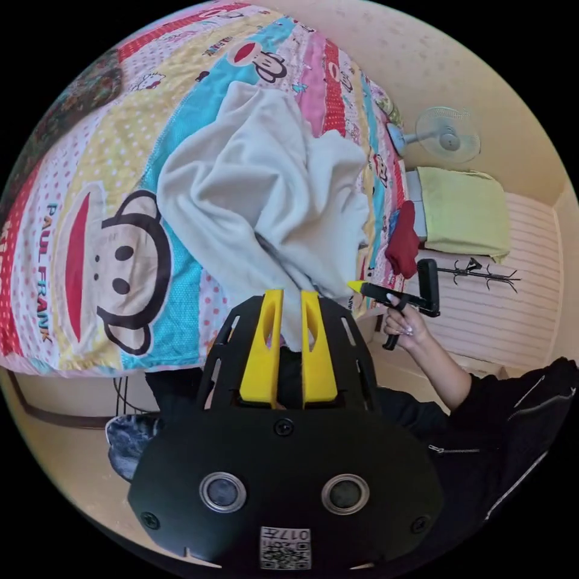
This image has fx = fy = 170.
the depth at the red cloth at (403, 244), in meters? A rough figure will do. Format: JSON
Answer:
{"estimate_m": 0.74}
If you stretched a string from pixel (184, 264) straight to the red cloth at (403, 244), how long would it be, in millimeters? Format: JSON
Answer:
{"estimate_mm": 924}
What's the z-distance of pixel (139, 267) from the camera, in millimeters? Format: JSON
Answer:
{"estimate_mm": 172}
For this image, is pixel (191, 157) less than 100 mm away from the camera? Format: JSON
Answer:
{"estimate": false}
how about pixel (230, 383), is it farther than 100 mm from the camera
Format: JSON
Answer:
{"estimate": false}
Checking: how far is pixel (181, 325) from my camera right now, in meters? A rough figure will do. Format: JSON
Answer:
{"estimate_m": 0.22}
